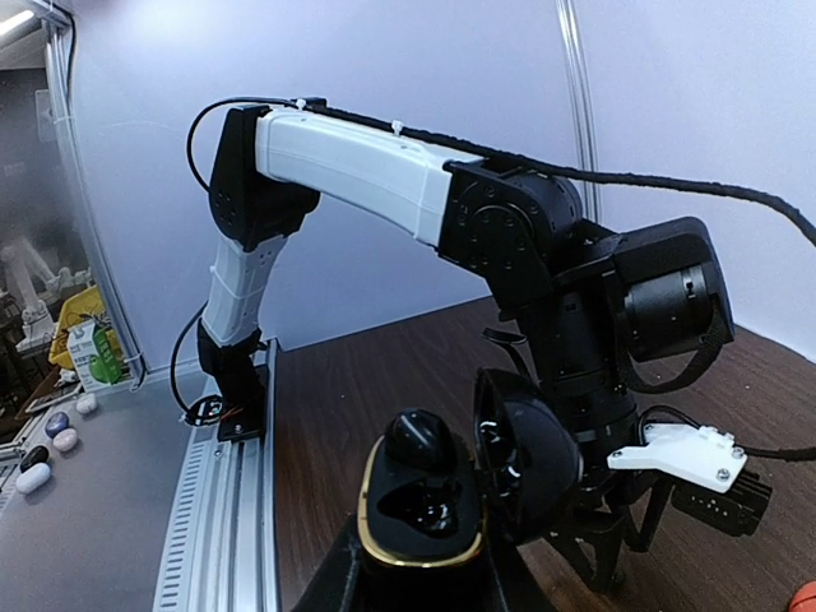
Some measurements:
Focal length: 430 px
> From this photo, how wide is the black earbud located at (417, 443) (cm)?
1.4 centimeters
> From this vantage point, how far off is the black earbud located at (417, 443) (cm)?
8.6 centimeters
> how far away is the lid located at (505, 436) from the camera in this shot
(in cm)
8.9 centimeters
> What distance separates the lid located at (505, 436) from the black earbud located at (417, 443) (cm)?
1.9 centimeters
